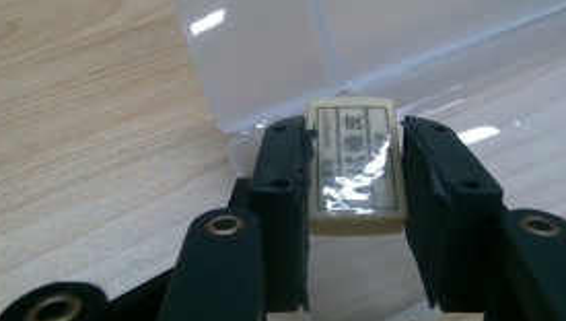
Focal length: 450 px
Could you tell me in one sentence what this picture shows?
A black robotic gripper holds a small cream block with a printed label above a clear plastic container on a light wooden surface.
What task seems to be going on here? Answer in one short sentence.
The gripper seems to be picking up or placing a small item by a clear plastic container.
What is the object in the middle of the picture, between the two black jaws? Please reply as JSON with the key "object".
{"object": "cream eraser with a printed label"}
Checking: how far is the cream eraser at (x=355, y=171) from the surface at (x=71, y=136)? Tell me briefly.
Straight line: 4.3 inches.
